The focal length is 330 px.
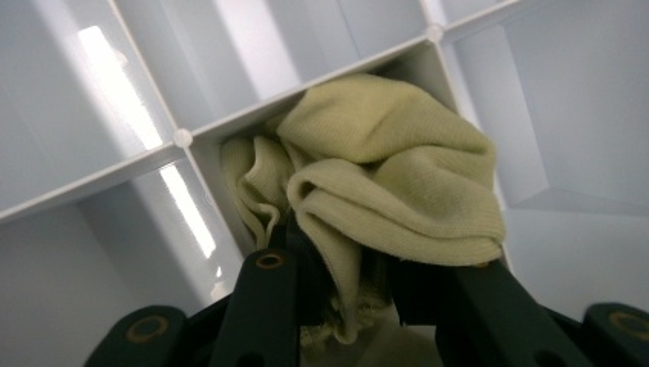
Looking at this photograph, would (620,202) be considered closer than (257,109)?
No

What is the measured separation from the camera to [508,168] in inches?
5.40

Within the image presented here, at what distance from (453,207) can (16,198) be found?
14.1 centimetres

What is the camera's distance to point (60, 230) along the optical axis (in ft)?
0.388

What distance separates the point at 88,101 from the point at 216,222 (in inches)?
2.35

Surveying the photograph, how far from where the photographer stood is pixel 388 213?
65mm

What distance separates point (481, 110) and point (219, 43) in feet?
0.336

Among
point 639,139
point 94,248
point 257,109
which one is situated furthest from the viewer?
point 94,248

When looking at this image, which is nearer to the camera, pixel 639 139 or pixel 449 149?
pixel 449 149

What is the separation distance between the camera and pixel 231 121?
73 millimetres

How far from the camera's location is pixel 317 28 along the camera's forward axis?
0.119 m

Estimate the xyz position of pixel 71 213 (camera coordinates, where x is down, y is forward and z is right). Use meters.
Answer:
(0.011, 0.117, -0.090)

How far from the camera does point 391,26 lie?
4.79 inches

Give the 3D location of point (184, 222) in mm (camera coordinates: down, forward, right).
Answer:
(15, 123, -52)

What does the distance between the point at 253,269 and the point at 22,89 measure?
107 mm

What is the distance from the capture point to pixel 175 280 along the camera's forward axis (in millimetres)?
125

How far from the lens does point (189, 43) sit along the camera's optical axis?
11.4 cm
